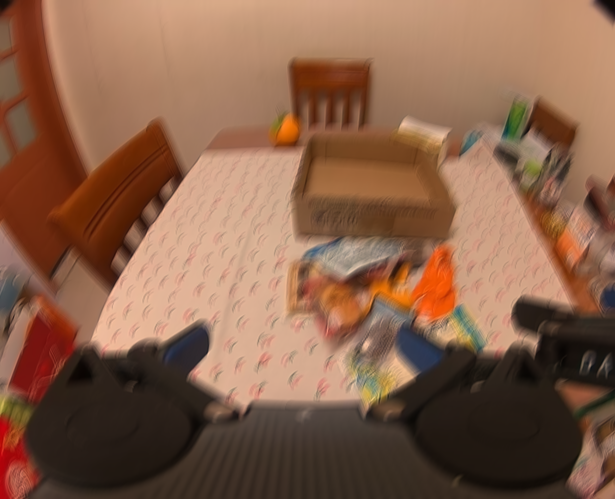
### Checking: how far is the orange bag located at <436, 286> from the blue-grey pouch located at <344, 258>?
Approximately 13.2 centimeters.

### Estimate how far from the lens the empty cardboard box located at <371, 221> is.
41.7 centimeters.

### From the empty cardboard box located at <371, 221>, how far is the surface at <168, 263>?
That's roughly 32.7 centimeters.

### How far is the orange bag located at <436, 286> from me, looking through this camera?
The camera is 35.3 centimeters from the orange bag located at <436, 286>.

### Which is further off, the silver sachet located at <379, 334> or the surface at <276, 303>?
The surface at <276, 303> is the farther one.

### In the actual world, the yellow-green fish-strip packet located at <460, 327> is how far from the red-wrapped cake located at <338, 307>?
About 16.0 centimeters.

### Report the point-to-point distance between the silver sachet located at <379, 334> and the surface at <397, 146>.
~43.2 centimeters

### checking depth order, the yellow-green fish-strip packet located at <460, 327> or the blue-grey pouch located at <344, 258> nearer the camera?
The yellow-green fish-strip packet sits closer.

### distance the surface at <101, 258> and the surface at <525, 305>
Around 58.3 centimeters, point to point.

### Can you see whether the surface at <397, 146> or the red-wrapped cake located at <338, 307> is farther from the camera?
The surface at <397, 146>.

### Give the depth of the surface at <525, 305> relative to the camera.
It's roughly 12.1 centimeters from the lens.

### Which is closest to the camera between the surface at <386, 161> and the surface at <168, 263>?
That's the surface at <168, 263>.

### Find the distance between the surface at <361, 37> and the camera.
Around 103.4 centimeters.

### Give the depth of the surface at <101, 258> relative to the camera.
About 42.9 centimeters.

